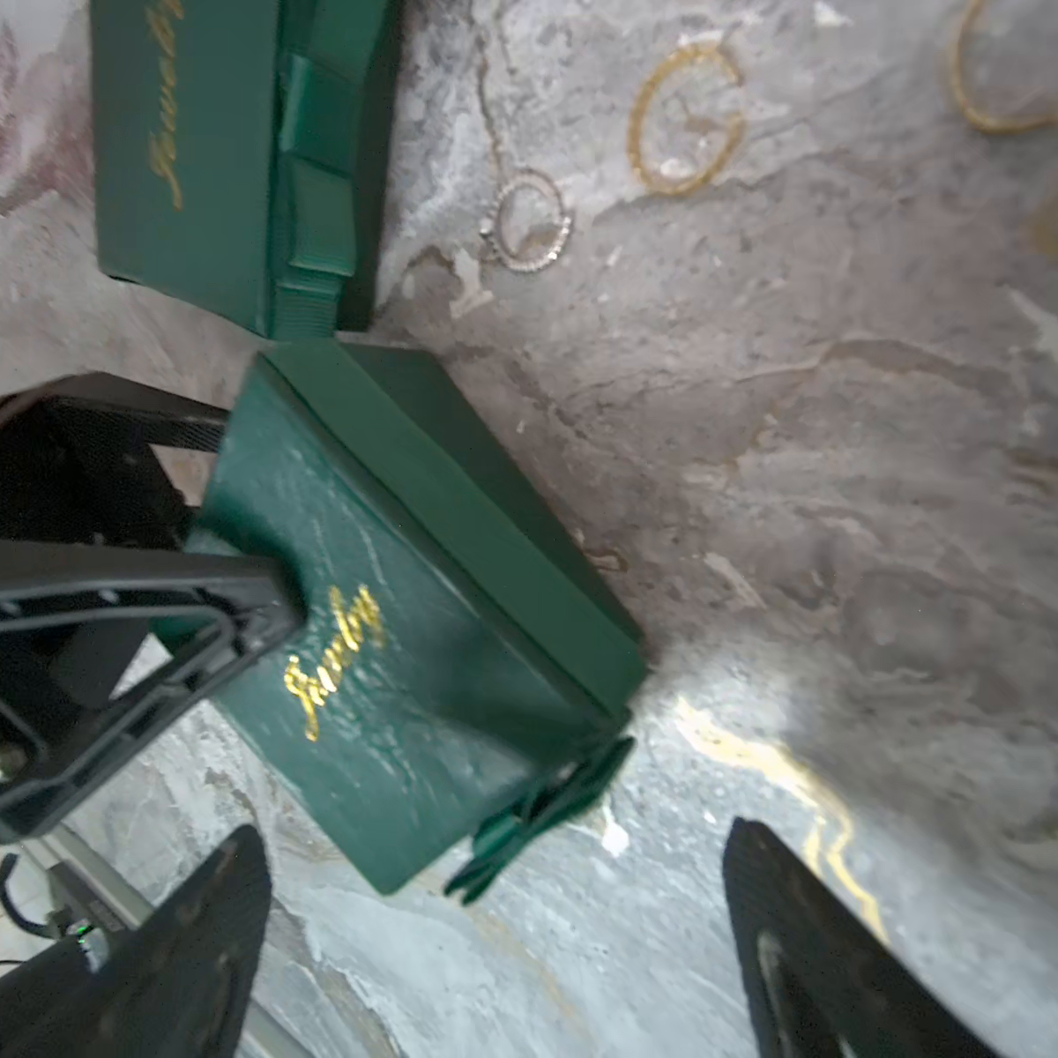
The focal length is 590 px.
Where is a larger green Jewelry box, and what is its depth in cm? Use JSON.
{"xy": [435, 714], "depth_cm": 11.3}
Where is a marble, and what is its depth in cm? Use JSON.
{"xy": [923, 457], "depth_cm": 9.1}
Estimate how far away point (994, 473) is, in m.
0.09
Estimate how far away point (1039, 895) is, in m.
0.09
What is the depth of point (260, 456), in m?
0.11
